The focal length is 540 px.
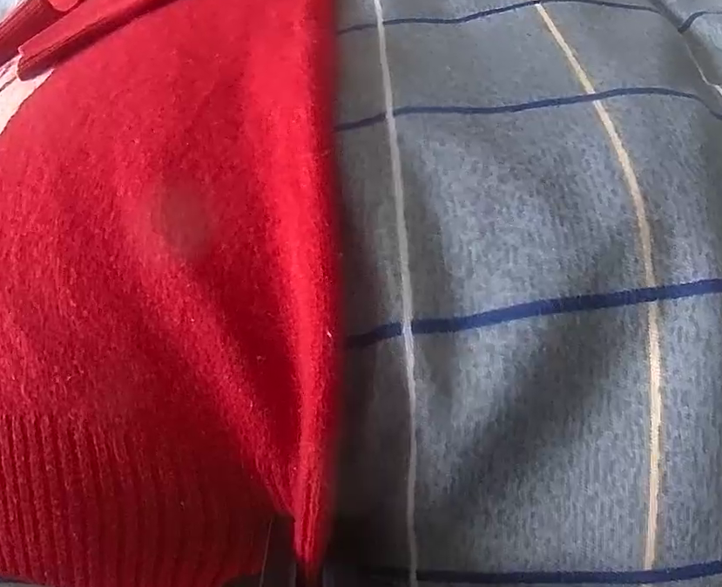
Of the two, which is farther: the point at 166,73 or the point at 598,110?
the point at 166,73

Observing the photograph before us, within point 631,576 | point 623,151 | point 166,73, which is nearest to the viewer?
point 631,576

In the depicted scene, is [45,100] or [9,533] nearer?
[9,533]

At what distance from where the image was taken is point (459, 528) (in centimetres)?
8.3

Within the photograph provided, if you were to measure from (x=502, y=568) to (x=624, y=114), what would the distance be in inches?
3.96

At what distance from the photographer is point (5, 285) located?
0.11m

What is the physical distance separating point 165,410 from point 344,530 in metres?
0.04

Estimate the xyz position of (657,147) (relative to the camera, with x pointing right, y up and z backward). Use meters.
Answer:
(0.065, 0.035, -0.103)

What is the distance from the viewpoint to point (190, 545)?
0.297 feet

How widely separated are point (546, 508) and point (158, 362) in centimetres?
7.9

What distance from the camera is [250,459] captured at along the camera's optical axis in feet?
0.31

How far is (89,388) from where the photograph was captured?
0.325 feet

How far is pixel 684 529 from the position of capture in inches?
2.90

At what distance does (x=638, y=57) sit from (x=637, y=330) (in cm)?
8.5

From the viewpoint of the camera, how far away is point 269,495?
0.09m

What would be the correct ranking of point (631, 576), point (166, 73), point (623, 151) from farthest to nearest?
point (166, 73) → point (623, 151) → point (631, 576)

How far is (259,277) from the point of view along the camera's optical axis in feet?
0.35

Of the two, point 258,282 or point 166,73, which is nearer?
point 258,282

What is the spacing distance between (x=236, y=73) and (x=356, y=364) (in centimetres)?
9.5

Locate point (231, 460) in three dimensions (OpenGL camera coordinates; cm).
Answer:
(-2.4, -3.1, -9.5)

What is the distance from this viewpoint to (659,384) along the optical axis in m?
0.08

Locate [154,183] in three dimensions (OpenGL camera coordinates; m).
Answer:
(-0.049, 0.028, -0.121)
